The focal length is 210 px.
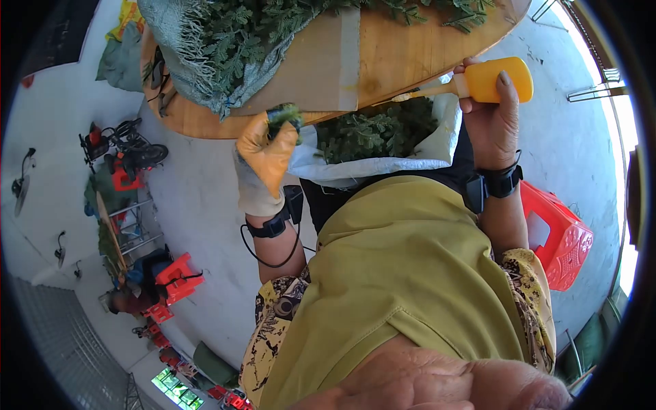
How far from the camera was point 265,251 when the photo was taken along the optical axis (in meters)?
0.345

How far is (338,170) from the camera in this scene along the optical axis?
0.463 meters

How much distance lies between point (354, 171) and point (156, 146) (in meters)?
2.356

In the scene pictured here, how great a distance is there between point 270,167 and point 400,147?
1.137 feet

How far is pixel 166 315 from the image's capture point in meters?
3.513

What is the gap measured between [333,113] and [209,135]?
0.946ft

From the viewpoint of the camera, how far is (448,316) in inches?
6.03

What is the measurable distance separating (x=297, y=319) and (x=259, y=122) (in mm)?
250

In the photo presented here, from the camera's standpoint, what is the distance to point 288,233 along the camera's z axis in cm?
36.2

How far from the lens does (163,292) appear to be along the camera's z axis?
175.6 cm

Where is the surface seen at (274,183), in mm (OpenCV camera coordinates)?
(-60, -19, 267)

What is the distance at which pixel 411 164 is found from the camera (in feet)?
1.307

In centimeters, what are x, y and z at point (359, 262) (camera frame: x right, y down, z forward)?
(4.9, 8.2, 25.8)

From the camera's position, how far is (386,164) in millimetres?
420

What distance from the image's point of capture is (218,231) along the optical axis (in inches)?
69.25

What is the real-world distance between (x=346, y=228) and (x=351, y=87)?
0.213m

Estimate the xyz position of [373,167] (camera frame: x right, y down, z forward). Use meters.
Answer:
(0.110, -0.064, 0.432)

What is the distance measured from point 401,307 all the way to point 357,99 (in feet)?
0.876
